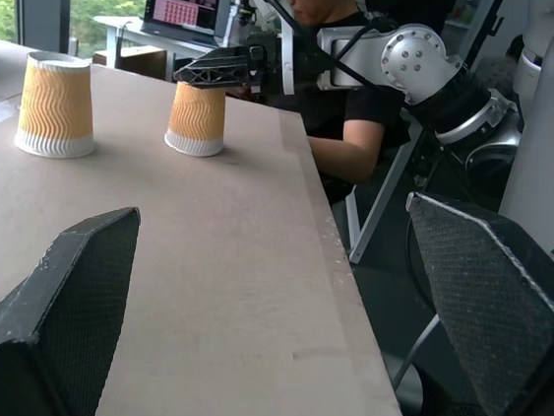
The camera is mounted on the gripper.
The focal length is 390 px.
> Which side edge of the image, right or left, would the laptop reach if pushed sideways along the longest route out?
right
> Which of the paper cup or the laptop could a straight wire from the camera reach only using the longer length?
the laptop
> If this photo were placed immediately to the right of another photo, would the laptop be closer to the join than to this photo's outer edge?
yes
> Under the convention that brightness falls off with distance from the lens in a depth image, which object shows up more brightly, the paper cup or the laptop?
the paper cup
